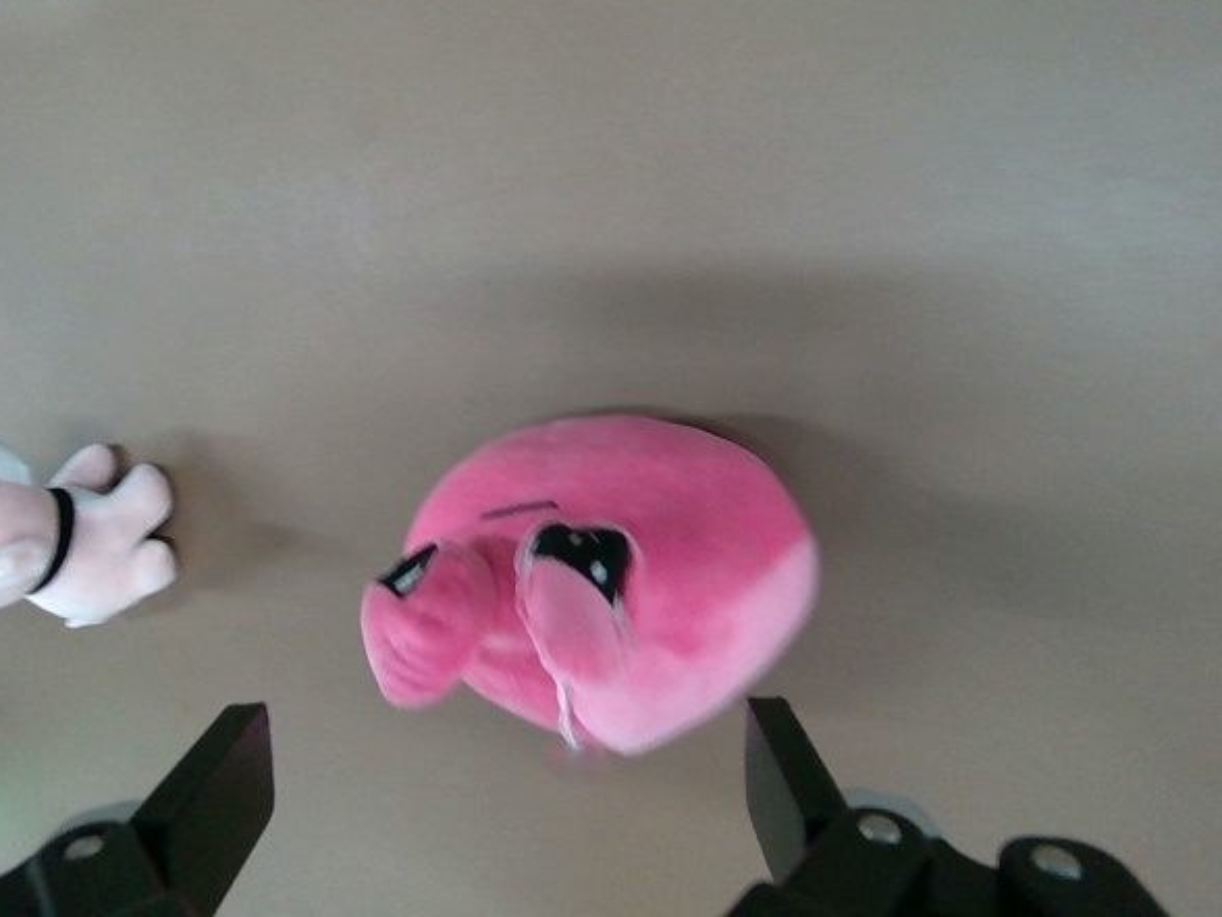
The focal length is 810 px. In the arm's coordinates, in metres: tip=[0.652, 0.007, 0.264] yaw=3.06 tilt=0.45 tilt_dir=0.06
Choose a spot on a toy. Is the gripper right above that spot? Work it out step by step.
Toy: pixel (605, 572)
Going straight down, the gripper lands at: (709, 509)
Offset right in the image ≈ -0.016 m
Offset up in the image ≈ -0.004 m
Image right, in the arm's axes = (cos(yaw), sin(yaw)) = (cos(3.06), sin(3.06)) = (-0.997, 0.082)
Image up, in the arm's axes = (-sin(yaw), cos(yaw)) = (-0.082, -0.997)
Move = offset right × image right + offset up × image up = -0.016 × (-0.997, 0.082) + (-0.004) × (-0.082, -0.997) = (0.016, 0.003) m
Goal = tip + move = (0.652, 0.007) + (0.016, 0.003) = (0.668, 0.010) m
Length of the move = √(0.016² + 0.003²) = 0.016 m
Lined up (within 0.02 m)? 0.016 < 0.02, so yes
